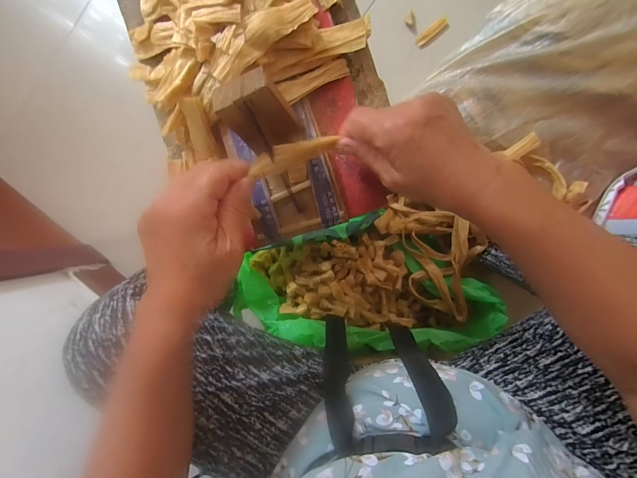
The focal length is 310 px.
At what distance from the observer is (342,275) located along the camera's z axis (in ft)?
1.894

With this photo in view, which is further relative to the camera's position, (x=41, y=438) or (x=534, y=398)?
(x=41, y=438)

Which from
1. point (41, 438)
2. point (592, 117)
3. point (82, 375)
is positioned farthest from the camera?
point (592, 117)

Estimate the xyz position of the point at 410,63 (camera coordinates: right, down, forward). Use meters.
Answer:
(0.214, -0.409, 0.715)

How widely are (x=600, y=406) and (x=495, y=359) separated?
104 mm

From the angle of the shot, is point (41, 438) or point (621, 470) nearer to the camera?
point (621, 470)

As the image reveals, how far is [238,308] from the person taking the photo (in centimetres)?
60.3

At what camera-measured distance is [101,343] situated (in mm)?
285

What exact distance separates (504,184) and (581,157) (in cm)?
47.6

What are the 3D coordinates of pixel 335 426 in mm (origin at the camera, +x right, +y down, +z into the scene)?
(16, 181, 298)

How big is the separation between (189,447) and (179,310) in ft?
0.501

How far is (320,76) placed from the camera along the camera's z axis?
27.8 cm

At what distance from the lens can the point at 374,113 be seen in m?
0.220

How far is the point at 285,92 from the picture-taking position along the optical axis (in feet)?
0.876

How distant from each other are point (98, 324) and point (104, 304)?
0.086 ft

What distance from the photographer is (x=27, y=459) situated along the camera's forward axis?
39.0 cm

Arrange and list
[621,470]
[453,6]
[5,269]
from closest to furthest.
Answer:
[621,470] < [453,6] < [5,269]

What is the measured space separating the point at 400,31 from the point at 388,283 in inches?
22.70

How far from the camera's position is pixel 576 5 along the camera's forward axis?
0.479m

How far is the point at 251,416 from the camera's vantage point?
0.334 meters

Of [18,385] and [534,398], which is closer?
[534,398]

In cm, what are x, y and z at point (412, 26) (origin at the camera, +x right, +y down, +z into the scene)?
(21.2, -47.9, 69.3)

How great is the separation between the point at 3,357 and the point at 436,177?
2.152 ft
